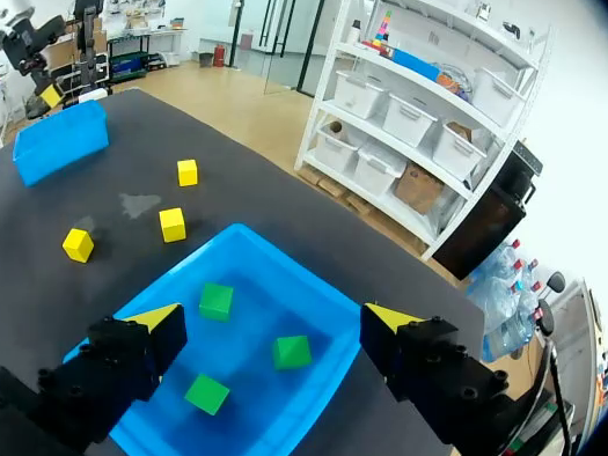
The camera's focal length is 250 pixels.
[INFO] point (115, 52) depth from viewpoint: 202.4 centimetres
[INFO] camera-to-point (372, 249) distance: 38.1 centimetres
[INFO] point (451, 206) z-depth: 146.4 centimetres
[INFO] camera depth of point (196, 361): 20.2 centimetres
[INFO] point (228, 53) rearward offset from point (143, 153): 262.6 centimetres
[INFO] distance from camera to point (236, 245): 25.6 centimetres
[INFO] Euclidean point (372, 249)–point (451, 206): 142.2 centimetres
